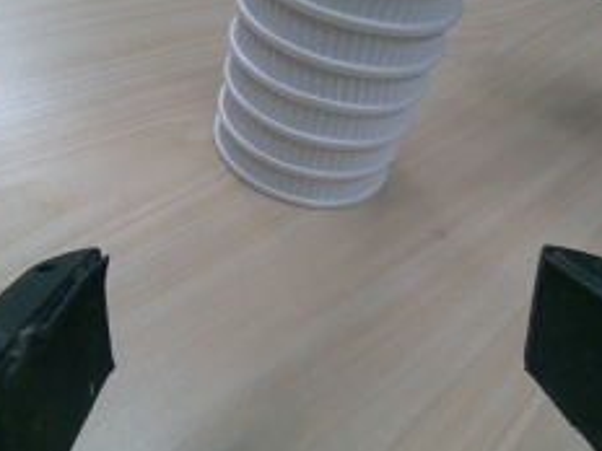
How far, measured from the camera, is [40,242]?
184 millimetres

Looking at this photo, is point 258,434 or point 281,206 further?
point 281,206

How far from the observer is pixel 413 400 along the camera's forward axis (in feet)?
0.580

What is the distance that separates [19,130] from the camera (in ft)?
0.717

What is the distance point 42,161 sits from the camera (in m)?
0.210

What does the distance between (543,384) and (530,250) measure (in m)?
0.159

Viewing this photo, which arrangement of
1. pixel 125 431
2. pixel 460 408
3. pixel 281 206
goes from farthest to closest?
pixel 281 206, pixel 460 408, pixel 125 431

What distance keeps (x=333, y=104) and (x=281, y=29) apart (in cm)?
3.0

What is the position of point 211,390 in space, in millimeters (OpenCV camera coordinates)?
(-26, 48, 163)

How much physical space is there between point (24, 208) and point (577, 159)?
26.8 centimetres

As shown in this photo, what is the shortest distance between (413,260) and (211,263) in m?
0.079

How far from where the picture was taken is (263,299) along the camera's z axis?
0.625 ft

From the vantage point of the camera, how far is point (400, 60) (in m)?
0.189

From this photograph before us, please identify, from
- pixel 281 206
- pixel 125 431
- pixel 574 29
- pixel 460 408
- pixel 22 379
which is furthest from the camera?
pixel 574 29

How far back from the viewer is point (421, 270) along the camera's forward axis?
0.218m

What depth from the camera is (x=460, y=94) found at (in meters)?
0.325

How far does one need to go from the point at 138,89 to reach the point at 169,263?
104 mm

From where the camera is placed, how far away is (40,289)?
0.079 meters

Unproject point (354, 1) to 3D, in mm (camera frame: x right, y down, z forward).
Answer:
(16, -67, 171)

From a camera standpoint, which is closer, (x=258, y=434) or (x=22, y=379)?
(x=22, y=379)

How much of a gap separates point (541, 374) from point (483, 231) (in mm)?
155

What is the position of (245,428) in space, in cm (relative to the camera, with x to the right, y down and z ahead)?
(-1.6, 5.8, 15.7)

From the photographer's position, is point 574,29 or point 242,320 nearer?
point 242,320
